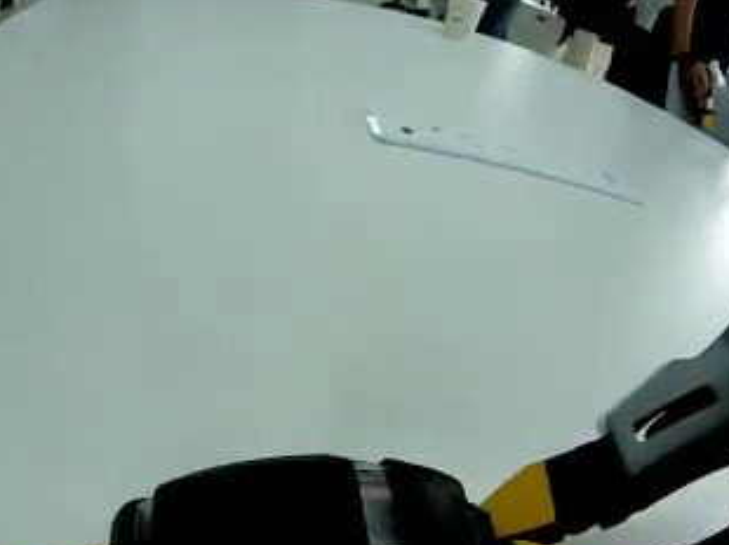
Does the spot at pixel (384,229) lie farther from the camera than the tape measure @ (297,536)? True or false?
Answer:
True
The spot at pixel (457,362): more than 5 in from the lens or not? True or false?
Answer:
True
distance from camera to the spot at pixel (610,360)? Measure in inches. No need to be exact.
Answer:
Roughly 10 in
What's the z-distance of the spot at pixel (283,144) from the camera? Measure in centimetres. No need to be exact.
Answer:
Roughly 35 cm
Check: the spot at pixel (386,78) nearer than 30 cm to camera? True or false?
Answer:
False
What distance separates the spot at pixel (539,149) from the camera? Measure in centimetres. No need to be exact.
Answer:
Roughly 49 cm
